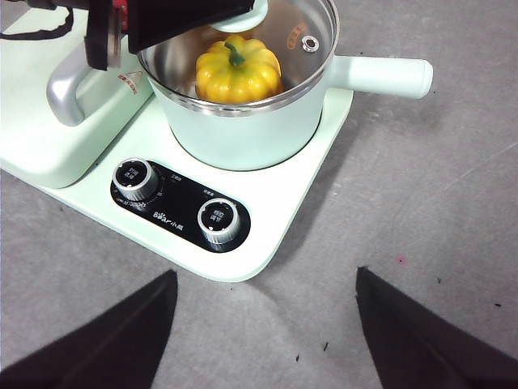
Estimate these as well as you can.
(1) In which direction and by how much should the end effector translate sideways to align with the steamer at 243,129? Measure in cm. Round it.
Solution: About 2 centimeters left.
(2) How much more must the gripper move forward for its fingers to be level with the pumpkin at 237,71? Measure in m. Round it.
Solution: Close to 0.23 meters.
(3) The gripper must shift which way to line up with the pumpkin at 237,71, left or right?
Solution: That's left.
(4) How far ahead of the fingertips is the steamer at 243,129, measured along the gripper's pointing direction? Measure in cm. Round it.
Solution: Approximately 17 centimeters.
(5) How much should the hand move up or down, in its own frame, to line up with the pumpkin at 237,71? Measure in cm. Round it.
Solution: Shift 6 centimeters up.
